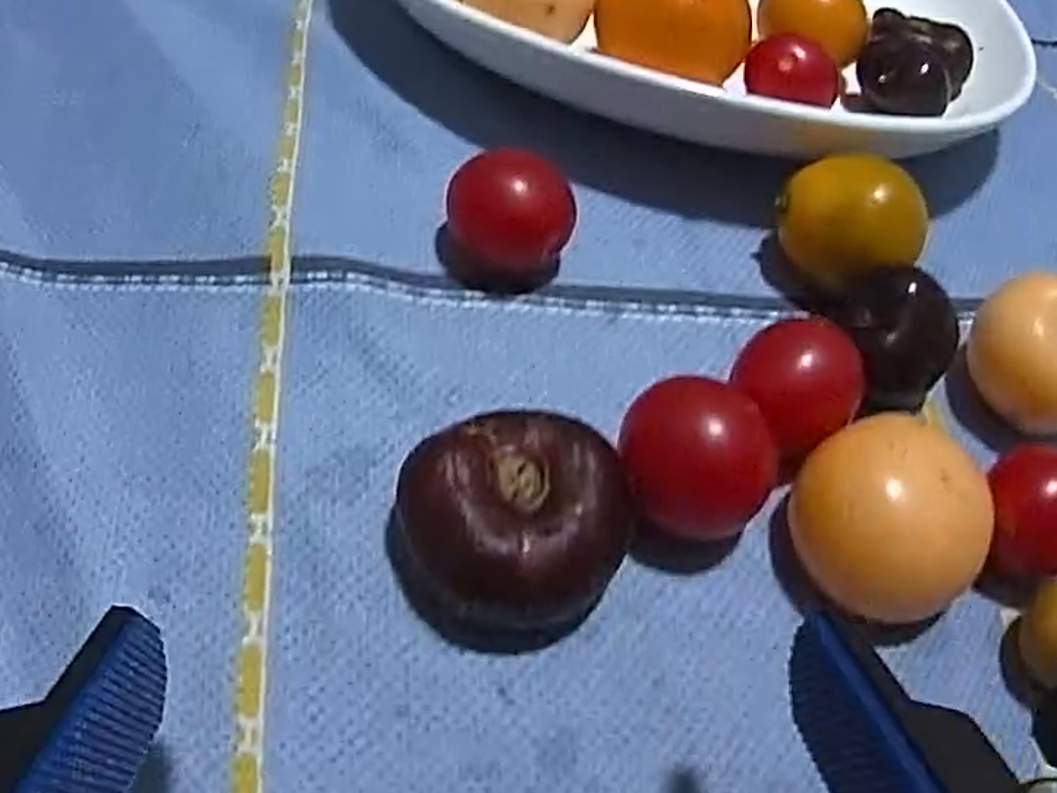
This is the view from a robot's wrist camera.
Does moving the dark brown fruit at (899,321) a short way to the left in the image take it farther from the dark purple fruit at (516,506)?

No.

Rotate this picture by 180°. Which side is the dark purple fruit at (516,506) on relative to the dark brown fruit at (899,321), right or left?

Right.

